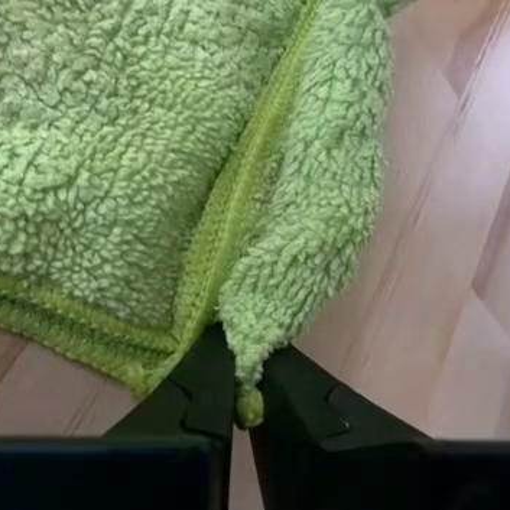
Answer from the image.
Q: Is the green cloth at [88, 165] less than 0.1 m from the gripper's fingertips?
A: Yes.
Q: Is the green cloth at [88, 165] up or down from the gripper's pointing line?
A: Up.
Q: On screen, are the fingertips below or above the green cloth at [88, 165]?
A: Below.
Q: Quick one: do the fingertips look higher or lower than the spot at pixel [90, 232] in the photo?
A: Lower.
